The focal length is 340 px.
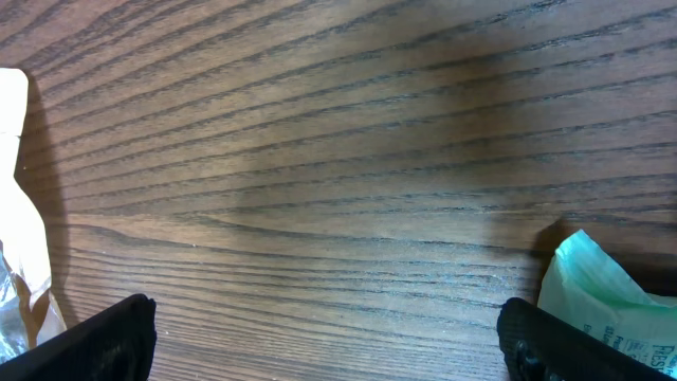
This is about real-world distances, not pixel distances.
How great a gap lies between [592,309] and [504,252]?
2.7cm

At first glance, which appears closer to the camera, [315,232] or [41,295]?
[315,232]

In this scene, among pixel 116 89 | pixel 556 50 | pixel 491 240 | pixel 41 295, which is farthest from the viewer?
pixel 41 295

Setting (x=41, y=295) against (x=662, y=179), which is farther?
(x=41, y=295)

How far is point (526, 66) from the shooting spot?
3.54 inches

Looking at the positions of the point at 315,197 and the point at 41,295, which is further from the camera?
the point at 41,295

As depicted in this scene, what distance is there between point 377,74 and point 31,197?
0.606 feet

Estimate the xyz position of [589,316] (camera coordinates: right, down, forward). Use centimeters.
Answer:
(6.6, 3.3, 8.8)

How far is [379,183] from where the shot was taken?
113 millimetres

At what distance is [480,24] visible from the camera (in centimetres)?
9.0

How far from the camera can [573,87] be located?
8.8 centimetres

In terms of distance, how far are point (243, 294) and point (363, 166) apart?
0.268 feet

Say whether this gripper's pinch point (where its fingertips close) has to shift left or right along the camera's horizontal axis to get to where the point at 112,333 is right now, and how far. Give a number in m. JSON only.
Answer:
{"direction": "left", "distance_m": 0.048}

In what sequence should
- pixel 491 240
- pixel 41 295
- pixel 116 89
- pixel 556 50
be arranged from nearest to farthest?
pixel 556 50
pixel 491 240
pixel 116 89
pixel 41 295

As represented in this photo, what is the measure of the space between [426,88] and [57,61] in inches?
5.72

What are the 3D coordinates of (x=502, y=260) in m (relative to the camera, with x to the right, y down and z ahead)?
(0.054, 0.023, 0.110)

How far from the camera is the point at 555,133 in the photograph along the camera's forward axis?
0.305 ft

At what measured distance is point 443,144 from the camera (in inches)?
4.05

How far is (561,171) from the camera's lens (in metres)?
0.096

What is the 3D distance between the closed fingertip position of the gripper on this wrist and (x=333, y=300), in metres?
0.042

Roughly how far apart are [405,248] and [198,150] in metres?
0.085

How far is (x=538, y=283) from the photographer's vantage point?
0.357ft

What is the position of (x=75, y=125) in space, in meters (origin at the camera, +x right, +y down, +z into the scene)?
(-0.112, -0.027, 0.146)

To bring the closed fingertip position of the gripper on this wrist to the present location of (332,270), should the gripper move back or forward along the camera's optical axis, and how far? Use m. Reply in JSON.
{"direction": "forward", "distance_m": 0.036}

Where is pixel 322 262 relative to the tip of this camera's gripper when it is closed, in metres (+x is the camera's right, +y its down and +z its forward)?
(-0.005, -0.007, 0.037)

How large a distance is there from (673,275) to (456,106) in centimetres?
7.8

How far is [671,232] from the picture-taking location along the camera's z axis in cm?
9.3
